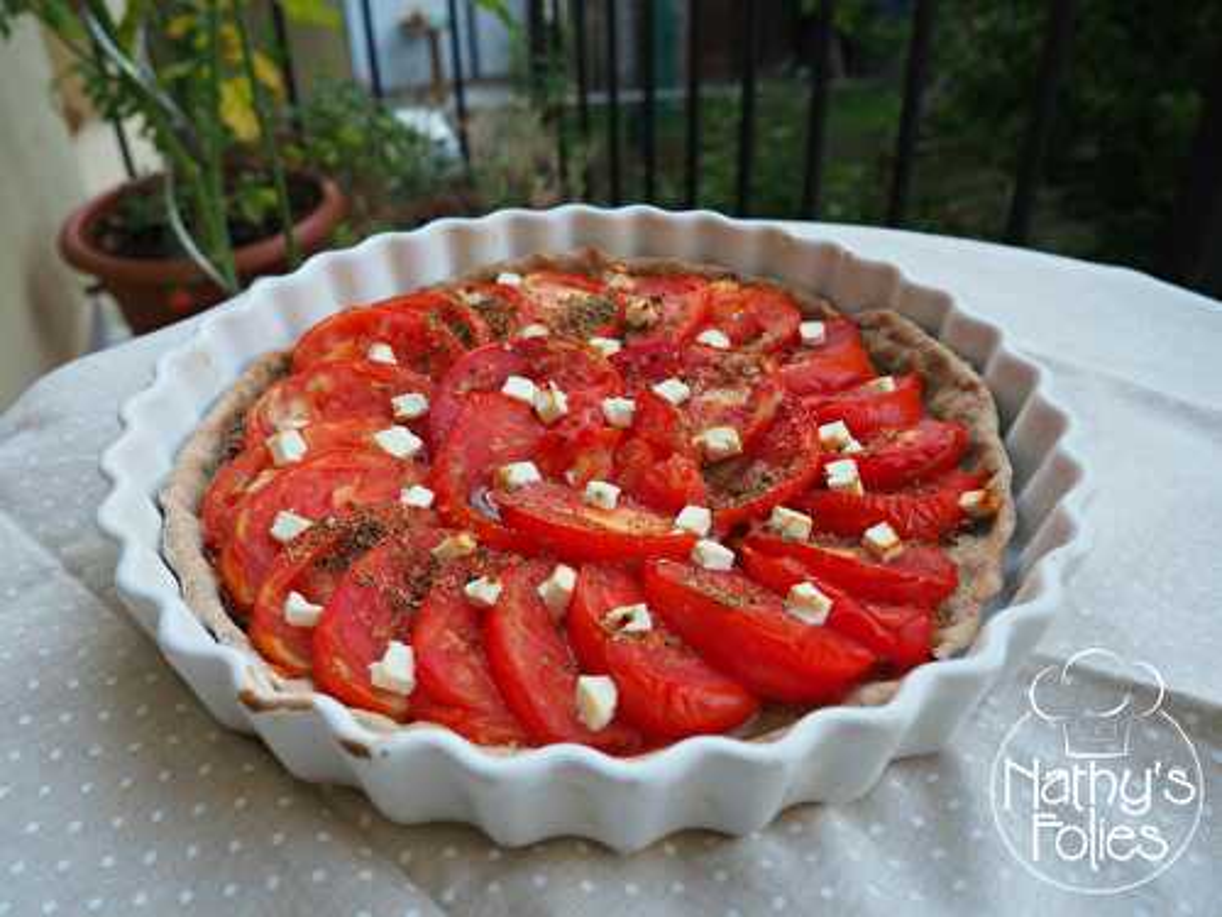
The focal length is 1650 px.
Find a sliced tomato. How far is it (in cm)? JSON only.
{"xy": [753, 634], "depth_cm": 43.7}
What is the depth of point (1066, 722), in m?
0.463
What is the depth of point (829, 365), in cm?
55.8
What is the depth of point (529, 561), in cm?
47.8
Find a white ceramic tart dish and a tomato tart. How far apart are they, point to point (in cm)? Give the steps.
White ceramic tart dish: pixel (582, 771), depth ≈ 40.3 cm
Tomato tart: pixel (595, 502), depth ≈ 49.0 cm
Gap in the image plane ≈ 6.3 cm
Depth gap = 49.0 - 40.3 = 8.7 cm
Distance = √(gap in the image plane² + depth gap²) = √(6.3² + 8.7²) = 10.7 cm
